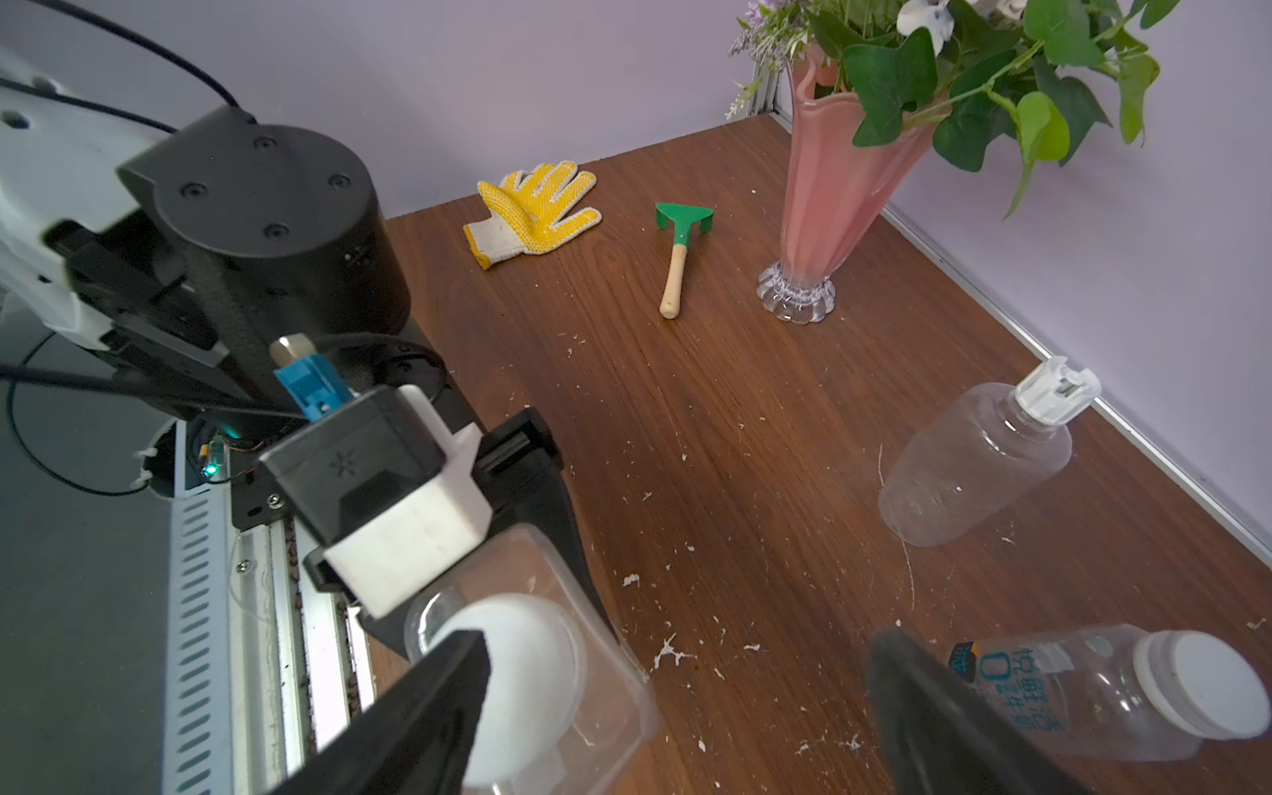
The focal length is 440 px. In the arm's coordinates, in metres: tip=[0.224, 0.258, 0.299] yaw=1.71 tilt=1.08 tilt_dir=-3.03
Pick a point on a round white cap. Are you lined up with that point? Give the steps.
Round white cap: pixel (510, 719)
Where the gripper would land, going straight down: (634, 715)
Offset right in the picture: about -0.035 m
Offset up in the picture: about -0.010 m
Picture right, in the arm's axes = (cos(yaw), sin(yaw)) = (cos(1.71), sin(1.71)) = (-0.139, 0.990)
Picture up, in the arm's axes = (-sin(yaw), cos(yaw)) = (-0.990, -0.139)
Move = offset right * picture right + offset up * picture up = -0.035 * (-0.139, 0.990) + (-0.010) * (-0.990, -0.139) = (0.015, -0.033) m
Goal = tip + move = (0.224, 0.258) + (0.015, -0.033) = (0.239, 0.225) m
Length of the move = sqrt(0.015^2 + (-0.033)^2) = 0.036 m
Lined up (within 0.02 m)? 0.036 >= 0.02, so no
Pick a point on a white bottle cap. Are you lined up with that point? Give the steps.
White bottle cap: pixel (1057, 390)
Where the gripper would land, going straight down: (634, 715)
Offset right in the picture: about 0.240 m
Offset up in the picture: about 0.148 m
Picture right, in the arm's axes = (cos(yaw), sin(yaw)) = (cos(1.71), sin(1.71)) = (-0.139, 0.990)
Picture up, in the arm's axes = (-sin(yaw), cos(yaw)) = (-0.990, -0.139)
Move = offset right * picture right + offset up * picture up = 0.240 * (-0.139, 0.990) + 0.148 * (-0.990, -0.139) = (-0.180, 0.217) m
Goal = tip + move = (0.224, 0.258) + (-0.180, 0.217) = (0.044, 0.475) m
Length of the move = sqrt((-0.180)^2 + 0.217^2) = 0.282 m
Lined up (within 0.02 m)? 0.282 >= 0.02, so no
